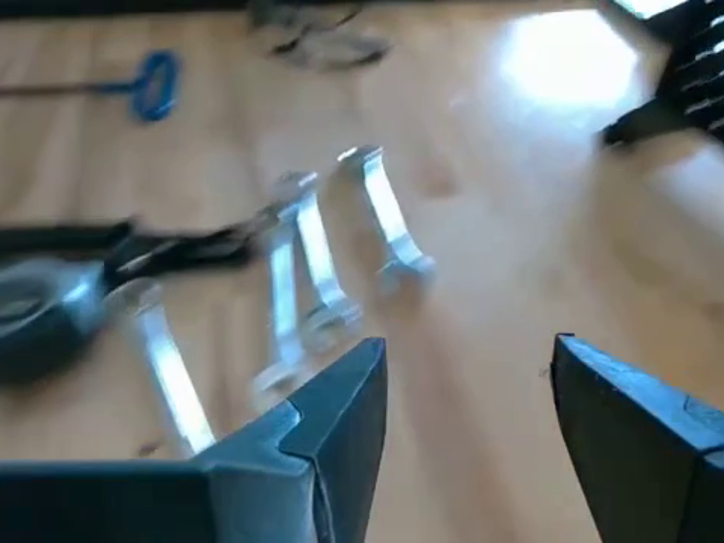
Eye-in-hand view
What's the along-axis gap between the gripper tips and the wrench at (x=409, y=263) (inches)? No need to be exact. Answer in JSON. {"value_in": 7}
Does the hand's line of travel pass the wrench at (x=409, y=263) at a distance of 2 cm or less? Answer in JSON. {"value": false}
